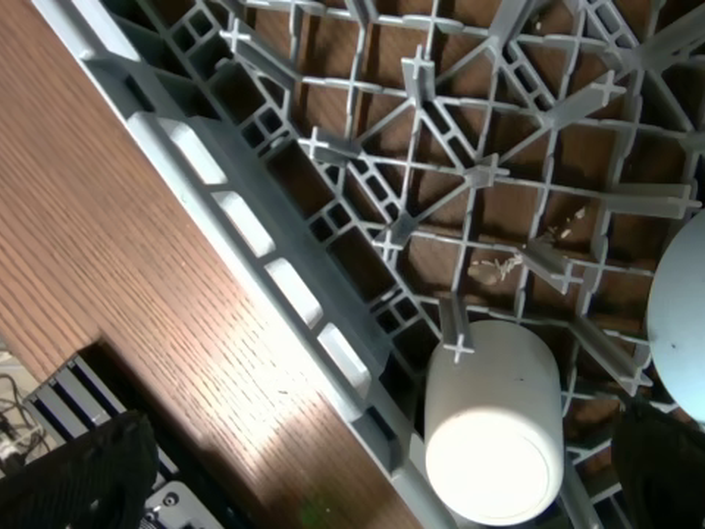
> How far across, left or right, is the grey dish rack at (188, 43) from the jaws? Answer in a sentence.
In the left-right direction, the grey dish rack at (188, 43) is displaced from the claw by 11.0 centimeters left.
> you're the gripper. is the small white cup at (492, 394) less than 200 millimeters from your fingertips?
Yes.
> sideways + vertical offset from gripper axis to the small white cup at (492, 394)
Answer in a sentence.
It's 5.1 centimeters right and 6.9 centimeters down in the gripper's frame.
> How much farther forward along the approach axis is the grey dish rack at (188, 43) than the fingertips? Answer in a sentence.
Moving straight along its axis, the tool tip reaches the level of the grey dish rack at (188, 43) after 23.5 centimeters.
